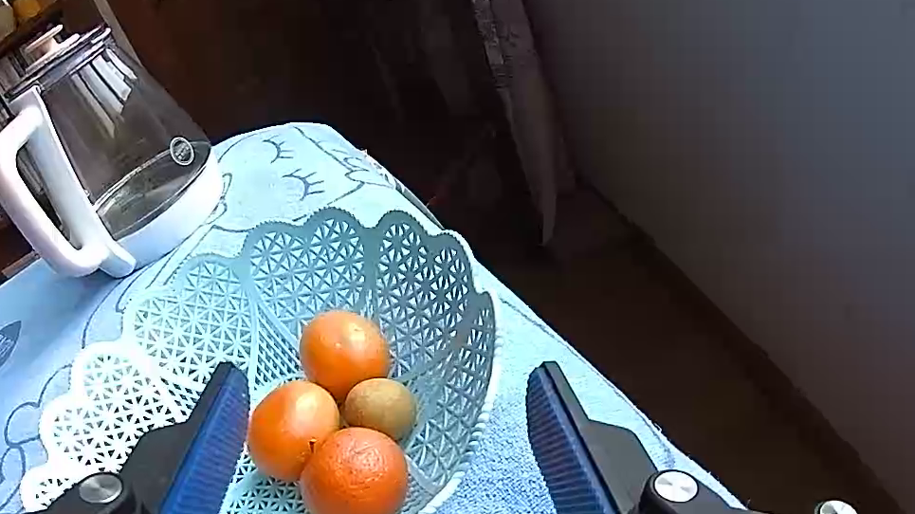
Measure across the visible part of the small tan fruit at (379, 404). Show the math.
Real size ≈ 2.8 cm
Edge pixels: (347, 394), (415, 417)
Size in the image = √((415 - 347)² + (417 - 394)²) = 72 px
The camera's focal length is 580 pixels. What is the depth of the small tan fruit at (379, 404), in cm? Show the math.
Depth = focal length × real size / size in the image = 580 × 2.8 / 72 = 22.6 cm
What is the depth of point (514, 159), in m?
1.249
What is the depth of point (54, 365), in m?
0.379
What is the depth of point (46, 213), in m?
0.409
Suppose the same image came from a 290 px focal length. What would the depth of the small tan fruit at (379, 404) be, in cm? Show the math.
Depth = focal length × real size / size in the image = 290 × 2.8 / 72 = 11.3 cm
